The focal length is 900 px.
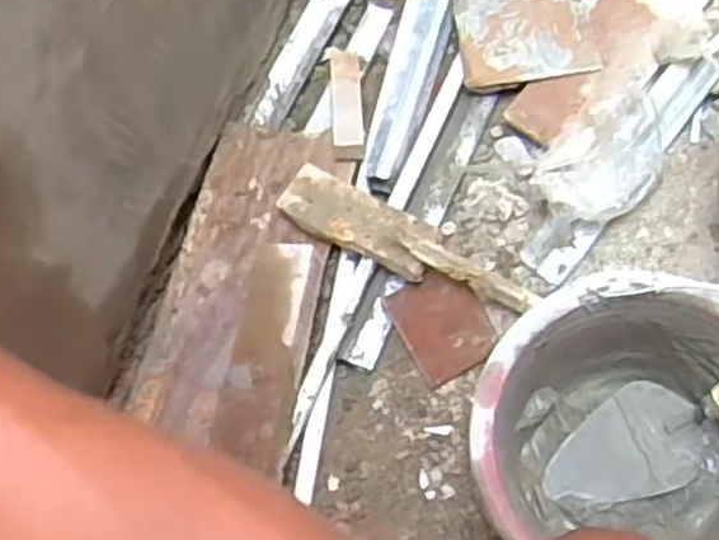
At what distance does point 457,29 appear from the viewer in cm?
90.7

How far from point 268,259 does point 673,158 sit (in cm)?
41.0

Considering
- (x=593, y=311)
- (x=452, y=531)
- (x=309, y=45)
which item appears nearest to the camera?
(x=593, y=311)

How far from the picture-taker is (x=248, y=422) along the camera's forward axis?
0.774 meters

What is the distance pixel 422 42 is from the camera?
0.915m

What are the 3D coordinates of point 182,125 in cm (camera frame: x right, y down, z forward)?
(-15.3, -12.7, 83.0)

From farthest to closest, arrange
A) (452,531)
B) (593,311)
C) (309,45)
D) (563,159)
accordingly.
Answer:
(309,45)
(563,159)
(452,531)
(593,311)

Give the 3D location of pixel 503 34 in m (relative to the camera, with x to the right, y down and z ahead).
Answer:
(0.147, -0.235, 0.901)

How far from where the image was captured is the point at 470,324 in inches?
32.60

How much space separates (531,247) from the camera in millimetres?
858

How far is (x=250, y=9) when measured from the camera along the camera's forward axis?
89.4 cm

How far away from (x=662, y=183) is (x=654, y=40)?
150mm

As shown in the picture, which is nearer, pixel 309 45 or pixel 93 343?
pixel 93 343

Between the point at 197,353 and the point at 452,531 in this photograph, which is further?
the point at 197,353

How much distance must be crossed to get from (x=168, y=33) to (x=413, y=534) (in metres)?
0.461

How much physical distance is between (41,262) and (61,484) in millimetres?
458

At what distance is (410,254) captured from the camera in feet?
2.650

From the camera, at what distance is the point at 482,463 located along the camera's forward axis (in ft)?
2.100

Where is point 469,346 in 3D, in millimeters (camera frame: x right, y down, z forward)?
(103, 71, 822)

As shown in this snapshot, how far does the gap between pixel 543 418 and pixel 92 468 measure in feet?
1.701

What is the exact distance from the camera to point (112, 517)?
26.2cm

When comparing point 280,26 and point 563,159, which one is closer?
point 563,159

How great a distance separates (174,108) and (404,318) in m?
0.271
